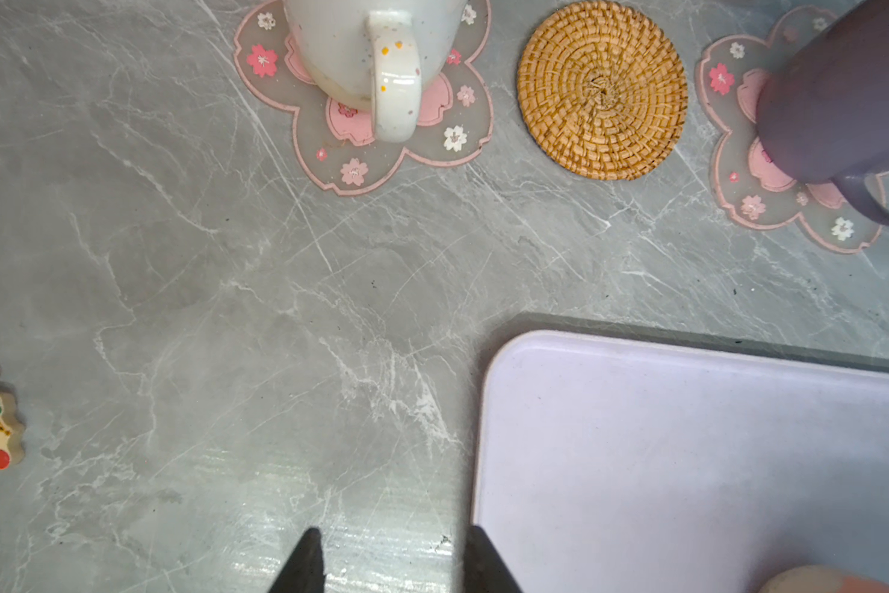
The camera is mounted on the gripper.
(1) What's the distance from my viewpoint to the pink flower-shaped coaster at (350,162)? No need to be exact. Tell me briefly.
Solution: The pink flower-shaped coaster at (350,162) sits about 231 mm away.
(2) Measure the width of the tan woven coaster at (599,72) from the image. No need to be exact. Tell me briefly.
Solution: Roughly 107 mm.
